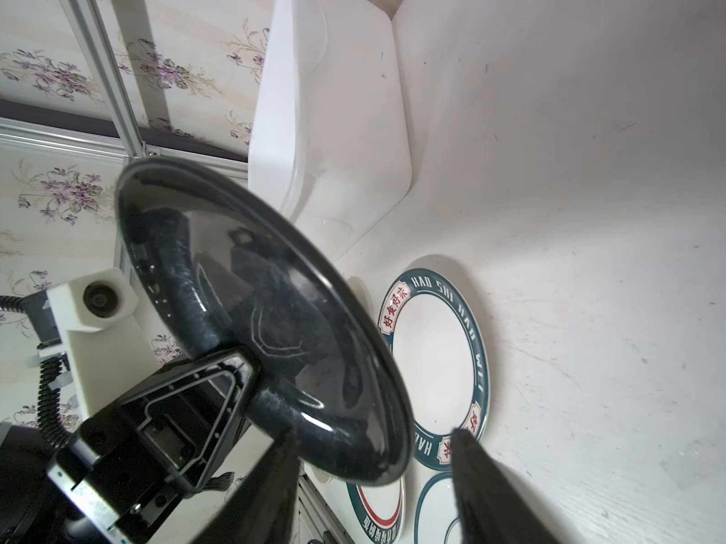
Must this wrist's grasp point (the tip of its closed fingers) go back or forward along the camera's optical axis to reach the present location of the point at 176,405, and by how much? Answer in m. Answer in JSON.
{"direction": "forward", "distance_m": 0.081}

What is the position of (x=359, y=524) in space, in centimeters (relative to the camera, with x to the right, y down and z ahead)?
(-0.5, 35.5, 46.2)

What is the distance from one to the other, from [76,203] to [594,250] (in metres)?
0.921

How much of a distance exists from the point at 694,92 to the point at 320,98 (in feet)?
0.845

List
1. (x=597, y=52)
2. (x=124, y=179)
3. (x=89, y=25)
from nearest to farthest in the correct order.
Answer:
1. (x=124, y=179)
2. (x=597, y=52)
3. (x=89, y=25)

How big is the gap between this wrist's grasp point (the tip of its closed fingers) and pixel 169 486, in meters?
0.152

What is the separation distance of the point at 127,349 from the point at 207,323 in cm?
7.0

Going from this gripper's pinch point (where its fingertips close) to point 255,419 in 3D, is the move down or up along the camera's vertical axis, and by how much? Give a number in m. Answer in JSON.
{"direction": "down", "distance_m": 0.033}

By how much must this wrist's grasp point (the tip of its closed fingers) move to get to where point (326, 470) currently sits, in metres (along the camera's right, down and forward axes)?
(-0.021, 0.048, 0.067)

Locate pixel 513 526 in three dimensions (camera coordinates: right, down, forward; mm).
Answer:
(30, 47, 60)

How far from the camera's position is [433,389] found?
1.019ft

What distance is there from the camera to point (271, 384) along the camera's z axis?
0.563ft

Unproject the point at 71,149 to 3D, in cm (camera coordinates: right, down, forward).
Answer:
(-63.7, -25.0, 67.4)

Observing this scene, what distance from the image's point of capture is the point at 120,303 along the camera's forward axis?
19.4cm

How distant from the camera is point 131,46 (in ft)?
1.765

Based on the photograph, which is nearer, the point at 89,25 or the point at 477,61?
the point at 477,61

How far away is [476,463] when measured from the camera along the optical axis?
78mm

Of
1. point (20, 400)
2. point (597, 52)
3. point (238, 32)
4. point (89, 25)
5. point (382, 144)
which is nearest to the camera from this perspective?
point (597, 52)

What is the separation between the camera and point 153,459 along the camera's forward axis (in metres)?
0.173

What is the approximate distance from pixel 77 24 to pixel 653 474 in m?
0.713

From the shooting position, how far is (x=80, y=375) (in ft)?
0.577

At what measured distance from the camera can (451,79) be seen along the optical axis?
309mm

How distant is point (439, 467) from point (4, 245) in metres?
0.890

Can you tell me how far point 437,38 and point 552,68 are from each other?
0.166 meters

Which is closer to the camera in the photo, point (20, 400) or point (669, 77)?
point (669, 77)

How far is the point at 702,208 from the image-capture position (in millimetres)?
145

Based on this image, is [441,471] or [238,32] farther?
[238,32]
